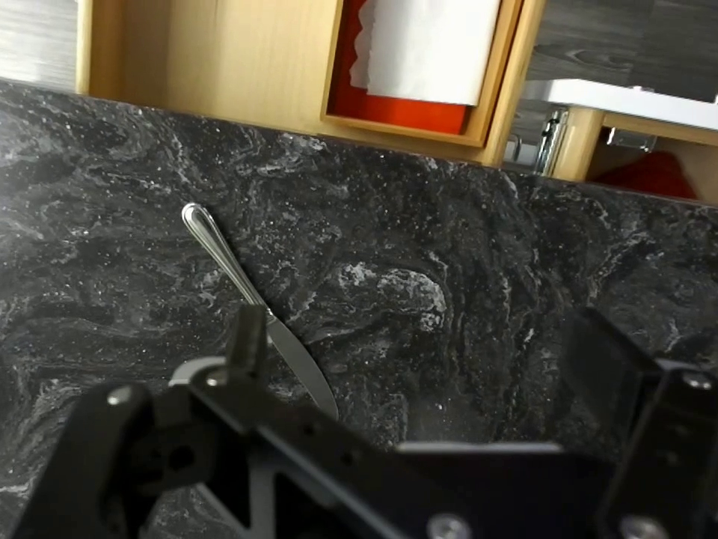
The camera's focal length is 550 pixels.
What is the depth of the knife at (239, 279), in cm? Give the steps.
True size ≈ 22.5 cm
Edges: (186, 204), (337, 416)
Size in pixels = √((337 - 186)² + (416 - 204)²) = 260 px
Distance from the camera = focal length × true size / size in pixels = 550 × 22.5 / 260 = 47.6 cm
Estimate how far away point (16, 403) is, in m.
0.491
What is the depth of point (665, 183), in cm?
54.2
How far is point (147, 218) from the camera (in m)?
0.434
